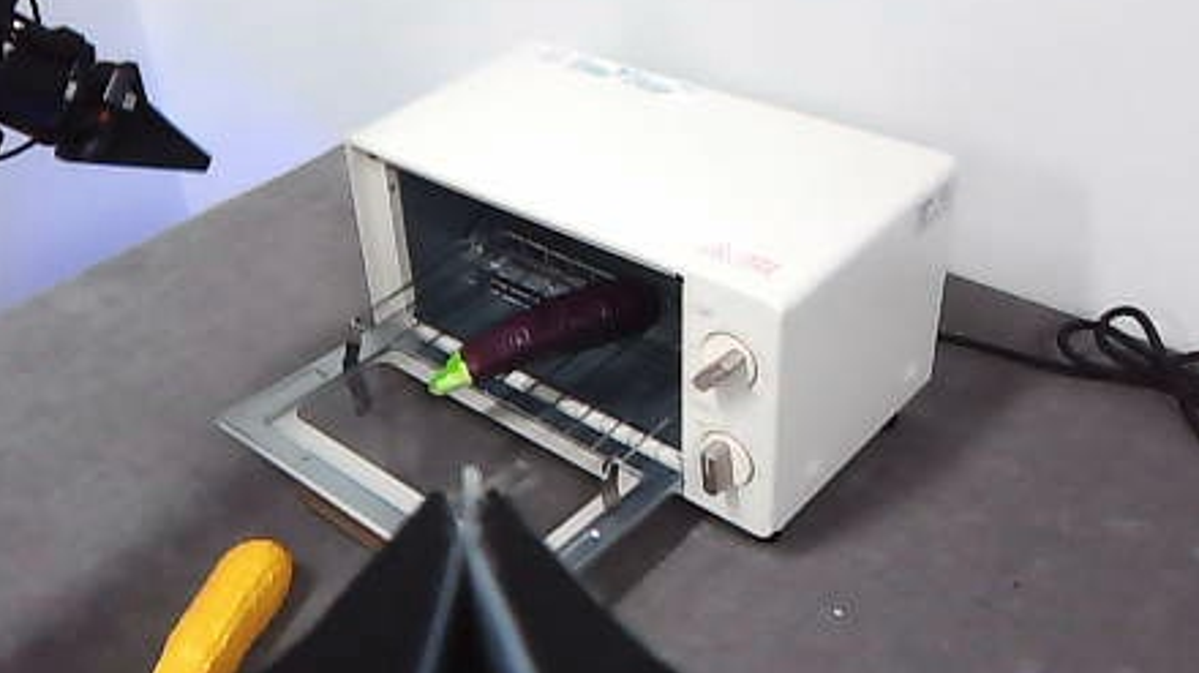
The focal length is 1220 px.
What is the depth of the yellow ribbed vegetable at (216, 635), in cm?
71.9
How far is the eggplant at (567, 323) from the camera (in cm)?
84.5
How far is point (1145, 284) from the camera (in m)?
0.896
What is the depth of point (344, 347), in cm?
97.1
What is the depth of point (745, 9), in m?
1.012
